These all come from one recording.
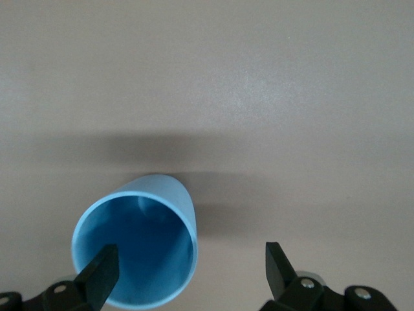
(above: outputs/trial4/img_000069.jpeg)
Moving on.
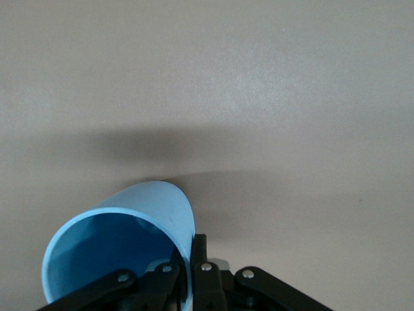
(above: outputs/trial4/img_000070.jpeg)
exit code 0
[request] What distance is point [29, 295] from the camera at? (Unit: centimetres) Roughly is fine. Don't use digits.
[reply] twenty-four centimetres
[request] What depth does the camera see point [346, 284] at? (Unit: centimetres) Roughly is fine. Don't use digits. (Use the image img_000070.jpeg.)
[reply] twenty-four centimetres
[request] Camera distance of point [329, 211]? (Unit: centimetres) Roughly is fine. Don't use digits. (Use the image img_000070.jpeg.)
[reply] twenty-three centimetres
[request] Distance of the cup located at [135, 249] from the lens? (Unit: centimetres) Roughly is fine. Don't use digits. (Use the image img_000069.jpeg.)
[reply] twenty-one centimetres
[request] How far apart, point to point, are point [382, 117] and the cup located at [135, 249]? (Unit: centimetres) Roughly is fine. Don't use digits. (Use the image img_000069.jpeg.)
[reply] twenty-six centimetres
